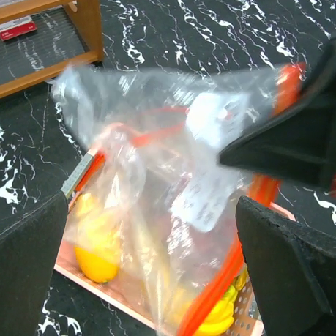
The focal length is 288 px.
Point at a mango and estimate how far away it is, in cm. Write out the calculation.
Position in the image: (94, 260)
Opposite edges: (77, 238), (118, 238)
Apparent size = 118 − 77 = 41 px
Real size ≈ 5.3 cm
Distance from the camera = focal length × real size / apparent size = 288 × 5.3 / 41 = 37.2 cm
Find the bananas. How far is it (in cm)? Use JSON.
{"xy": [225, 318], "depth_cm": 35.5}
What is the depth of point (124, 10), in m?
0.614
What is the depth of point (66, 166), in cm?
47.1
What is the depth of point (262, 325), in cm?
33.5
